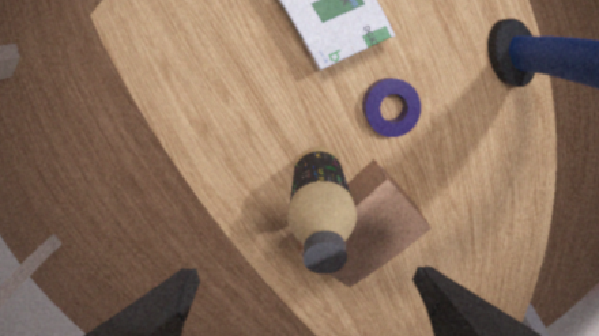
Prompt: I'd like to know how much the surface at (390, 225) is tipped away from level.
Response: 0°.

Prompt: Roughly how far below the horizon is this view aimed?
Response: 67°.

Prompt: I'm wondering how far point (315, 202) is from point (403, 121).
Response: 14.4 centimeters.

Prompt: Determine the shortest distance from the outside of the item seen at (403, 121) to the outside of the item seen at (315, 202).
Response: 5.2 centimeters.

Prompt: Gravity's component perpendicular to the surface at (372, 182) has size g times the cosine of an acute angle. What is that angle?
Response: 89°.

